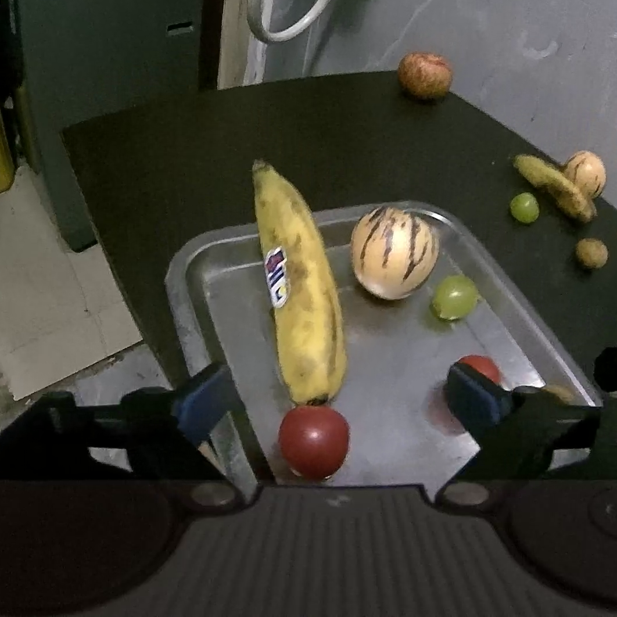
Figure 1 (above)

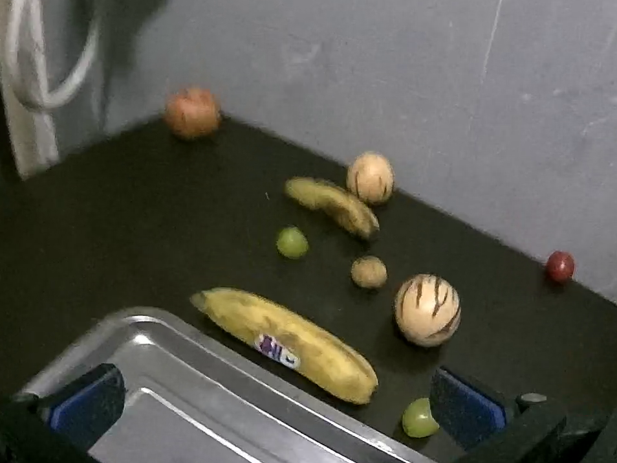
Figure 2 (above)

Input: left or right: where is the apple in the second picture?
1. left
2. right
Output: 1
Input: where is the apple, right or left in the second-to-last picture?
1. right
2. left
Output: 1
